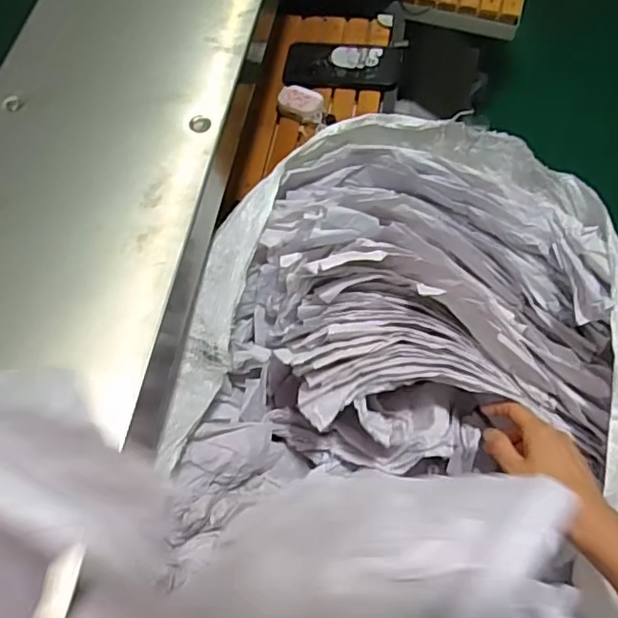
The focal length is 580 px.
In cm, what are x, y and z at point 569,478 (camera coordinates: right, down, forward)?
(20.8, 13.5, 46.4)

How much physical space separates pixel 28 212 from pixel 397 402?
16.27 inches

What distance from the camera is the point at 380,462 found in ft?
2.028

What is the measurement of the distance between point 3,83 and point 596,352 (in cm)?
62.4

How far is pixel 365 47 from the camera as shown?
84.8 cm

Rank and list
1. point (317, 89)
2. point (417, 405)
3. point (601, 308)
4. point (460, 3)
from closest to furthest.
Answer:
point (601, 308) → point (417, 405) → point (317, 89) → point (460, 3)

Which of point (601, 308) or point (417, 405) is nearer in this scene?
point (601, 308)

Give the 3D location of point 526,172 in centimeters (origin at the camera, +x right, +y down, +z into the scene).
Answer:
(20.7, -13.0, 55.3)

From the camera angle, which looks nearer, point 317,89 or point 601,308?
point 601,308

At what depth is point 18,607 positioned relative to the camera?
14.4 cm

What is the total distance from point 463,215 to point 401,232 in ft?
0.221

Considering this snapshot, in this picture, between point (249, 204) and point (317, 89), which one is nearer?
point (249, 204)

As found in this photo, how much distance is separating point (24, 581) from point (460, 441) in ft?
1.693

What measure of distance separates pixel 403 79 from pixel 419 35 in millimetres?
96

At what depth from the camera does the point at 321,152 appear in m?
0.580

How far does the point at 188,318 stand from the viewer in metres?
0.541

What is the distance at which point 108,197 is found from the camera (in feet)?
1.746

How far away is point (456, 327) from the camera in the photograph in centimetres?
56.1

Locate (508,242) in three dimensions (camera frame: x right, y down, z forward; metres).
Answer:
(0.194, -0.064, 0.564)

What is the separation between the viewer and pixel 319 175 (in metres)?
0.585

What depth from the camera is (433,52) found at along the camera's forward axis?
1.288 m

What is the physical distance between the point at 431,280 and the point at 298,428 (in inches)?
8.88

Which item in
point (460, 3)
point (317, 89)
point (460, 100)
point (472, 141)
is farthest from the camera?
point (460, 100)
